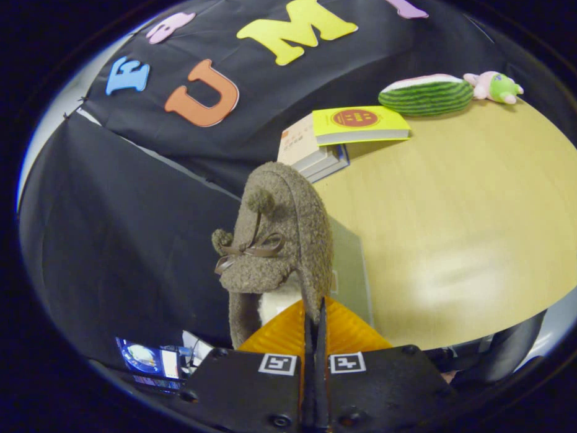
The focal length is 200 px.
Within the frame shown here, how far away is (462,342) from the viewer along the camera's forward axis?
176mm

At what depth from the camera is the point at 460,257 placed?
0.257m

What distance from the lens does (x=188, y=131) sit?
807 mm

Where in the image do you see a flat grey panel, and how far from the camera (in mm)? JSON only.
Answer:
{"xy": [350, 271], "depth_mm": 334}

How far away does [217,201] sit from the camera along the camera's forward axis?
1124 millimetres

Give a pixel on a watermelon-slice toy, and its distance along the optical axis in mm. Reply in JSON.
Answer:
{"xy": [428, 94], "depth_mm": 345}

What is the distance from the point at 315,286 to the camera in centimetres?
12.7

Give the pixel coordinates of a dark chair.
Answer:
[505,352]

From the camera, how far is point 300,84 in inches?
23.78

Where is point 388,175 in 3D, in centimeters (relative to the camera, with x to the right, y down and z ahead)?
(24.8, -12.1, 46.0)

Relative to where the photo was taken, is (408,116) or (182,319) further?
(182,319)

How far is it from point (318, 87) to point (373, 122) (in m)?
0.314

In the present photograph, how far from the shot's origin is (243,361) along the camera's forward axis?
61 millimetres

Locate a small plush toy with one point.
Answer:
[496,86]

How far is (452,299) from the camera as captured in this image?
0.774 feet

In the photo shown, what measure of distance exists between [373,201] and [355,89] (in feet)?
1.726

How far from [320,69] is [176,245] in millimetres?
1083

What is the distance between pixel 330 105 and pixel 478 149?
0.573 m

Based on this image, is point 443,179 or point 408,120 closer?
point 443,179

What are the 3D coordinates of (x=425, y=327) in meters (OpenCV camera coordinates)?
(0.235, 0.227, 0.247)

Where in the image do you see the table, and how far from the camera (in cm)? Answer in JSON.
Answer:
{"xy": [468, 227], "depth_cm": 26.5}

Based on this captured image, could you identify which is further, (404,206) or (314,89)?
(314,89)

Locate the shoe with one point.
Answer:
(276,246)
